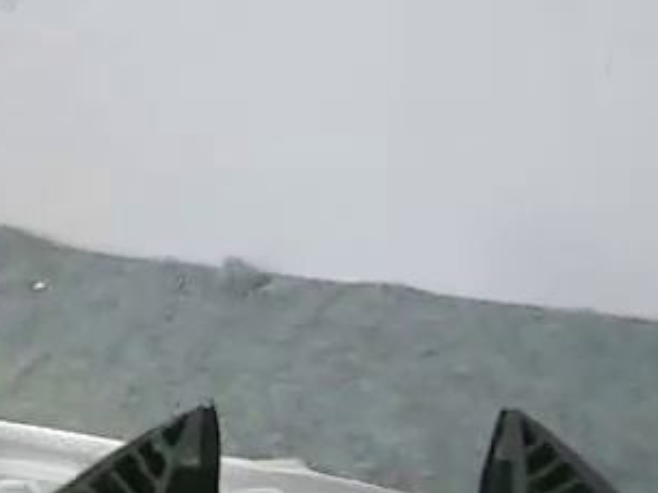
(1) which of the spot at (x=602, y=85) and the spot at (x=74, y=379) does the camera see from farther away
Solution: the spot at (x=74, y=379)
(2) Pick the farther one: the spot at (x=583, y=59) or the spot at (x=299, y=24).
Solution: the spot at (x=299, y=24)
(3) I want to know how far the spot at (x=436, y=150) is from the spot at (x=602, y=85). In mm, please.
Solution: around 106 mm
